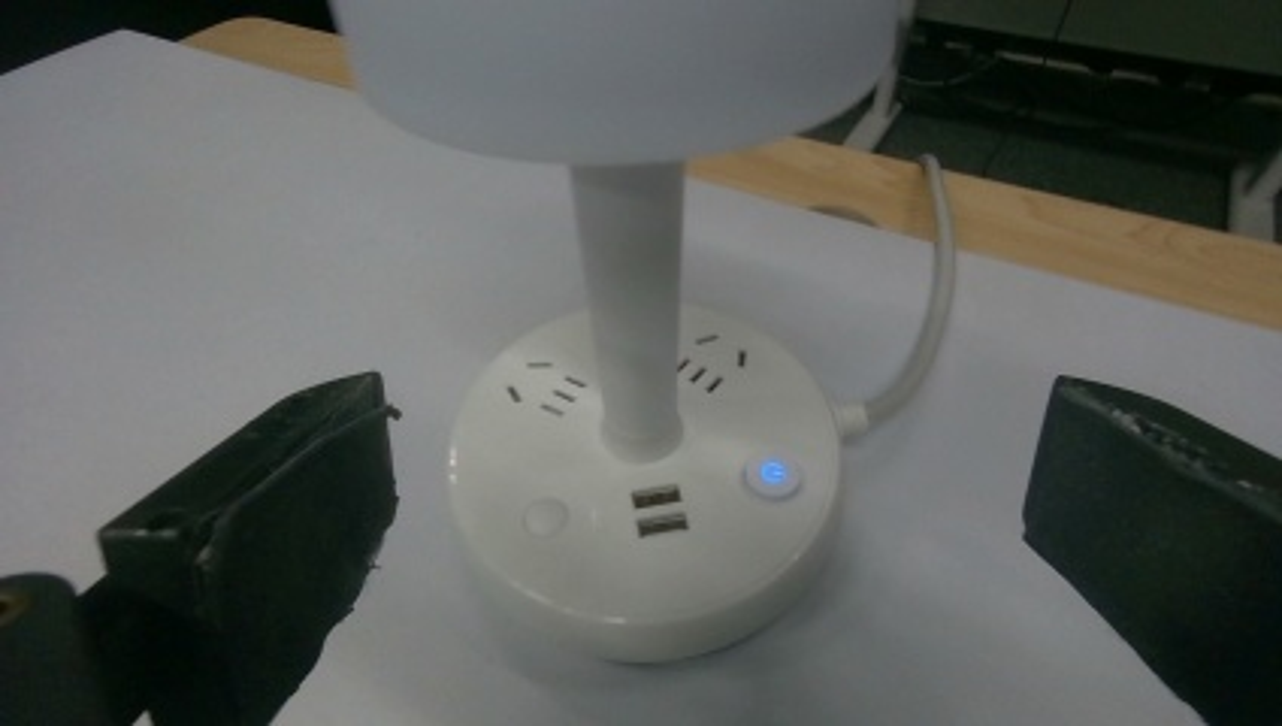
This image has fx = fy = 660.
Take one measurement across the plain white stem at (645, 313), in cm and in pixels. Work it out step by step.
Real size ≈ 2.0 cm
Endpoints: (591, 313), (678, 313)
Size in pixels = 678 - 591 = 87 px
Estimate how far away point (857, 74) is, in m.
0.09
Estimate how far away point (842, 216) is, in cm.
34.3
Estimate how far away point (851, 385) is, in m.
0.24
